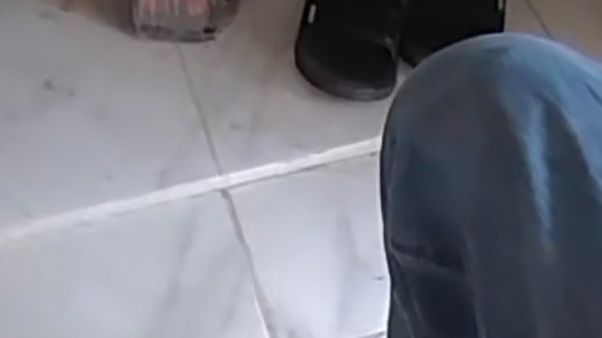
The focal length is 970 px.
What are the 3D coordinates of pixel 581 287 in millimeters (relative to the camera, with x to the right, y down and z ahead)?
(131, 55, 456)

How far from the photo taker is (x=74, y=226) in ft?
3.024

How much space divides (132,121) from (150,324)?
21.3 centimetres

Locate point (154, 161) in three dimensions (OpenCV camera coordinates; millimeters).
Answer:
(-144, -7, 943)

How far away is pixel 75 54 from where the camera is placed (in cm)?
101.1

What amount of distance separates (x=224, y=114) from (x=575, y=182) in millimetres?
548

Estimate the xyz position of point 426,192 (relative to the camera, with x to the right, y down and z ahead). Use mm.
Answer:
(66, 13, 509)

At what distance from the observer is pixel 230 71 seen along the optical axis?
100.3cm

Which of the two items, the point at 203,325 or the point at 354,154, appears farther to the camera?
the point at 354,154

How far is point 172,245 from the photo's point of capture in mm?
919

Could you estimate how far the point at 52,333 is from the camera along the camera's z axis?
871mm

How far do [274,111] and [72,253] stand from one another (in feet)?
0.806

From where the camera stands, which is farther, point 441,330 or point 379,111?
point 379,111

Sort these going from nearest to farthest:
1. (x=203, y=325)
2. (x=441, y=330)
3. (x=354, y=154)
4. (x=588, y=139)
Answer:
(x=588, y=139)
(x=441, y=330)
(x=203, y=325)
(x=354, y=154)

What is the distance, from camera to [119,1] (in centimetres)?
101.7

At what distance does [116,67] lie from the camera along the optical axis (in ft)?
3.274

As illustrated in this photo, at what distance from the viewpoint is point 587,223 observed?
0.460 m

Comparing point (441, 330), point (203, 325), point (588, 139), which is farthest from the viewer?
point (203, 325)

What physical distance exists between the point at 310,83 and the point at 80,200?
0.254 m

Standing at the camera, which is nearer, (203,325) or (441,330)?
(441,330)

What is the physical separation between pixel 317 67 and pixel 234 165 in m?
0.126

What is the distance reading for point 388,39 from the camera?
3.186 feet

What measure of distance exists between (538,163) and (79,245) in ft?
1.792
